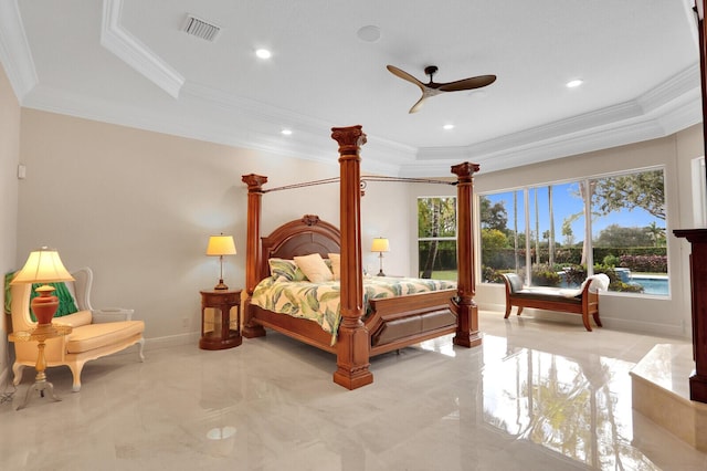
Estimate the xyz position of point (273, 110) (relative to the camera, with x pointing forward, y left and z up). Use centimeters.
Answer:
(472, 106, 166)

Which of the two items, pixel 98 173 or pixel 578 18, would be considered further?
pixel 98 173

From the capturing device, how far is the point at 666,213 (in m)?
4.86

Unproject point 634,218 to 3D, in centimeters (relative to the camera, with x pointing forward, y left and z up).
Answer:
(525, -414, 25)

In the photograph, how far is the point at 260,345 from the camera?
14.5 ft

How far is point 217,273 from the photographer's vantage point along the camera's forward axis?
4.77 meters

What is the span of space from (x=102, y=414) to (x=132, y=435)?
49cm

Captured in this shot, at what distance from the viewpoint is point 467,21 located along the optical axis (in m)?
2.97

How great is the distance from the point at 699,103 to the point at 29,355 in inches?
289

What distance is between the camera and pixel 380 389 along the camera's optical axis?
119 inches

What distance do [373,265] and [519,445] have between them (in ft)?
15.1

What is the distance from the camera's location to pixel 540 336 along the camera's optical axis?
4809mm

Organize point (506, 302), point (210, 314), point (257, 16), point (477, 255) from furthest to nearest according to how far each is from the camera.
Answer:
1. point (477, 255)
2. point (506, 302)
3. point (210, 314)
4. point (257, 16)

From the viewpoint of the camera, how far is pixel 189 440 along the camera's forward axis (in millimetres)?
2225

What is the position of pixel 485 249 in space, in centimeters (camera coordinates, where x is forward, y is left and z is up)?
(704, -261, -27)

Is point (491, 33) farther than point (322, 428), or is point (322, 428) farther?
point (491, 33)

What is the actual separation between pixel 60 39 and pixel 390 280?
12.6ft

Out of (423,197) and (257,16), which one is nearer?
(257,16)

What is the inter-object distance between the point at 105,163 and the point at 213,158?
4.01 ft

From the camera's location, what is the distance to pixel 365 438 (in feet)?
7.39

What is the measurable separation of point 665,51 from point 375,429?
4.35 metres

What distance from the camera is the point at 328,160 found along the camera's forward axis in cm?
605

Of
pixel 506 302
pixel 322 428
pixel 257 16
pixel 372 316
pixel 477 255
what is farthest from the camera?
pixel 477 255
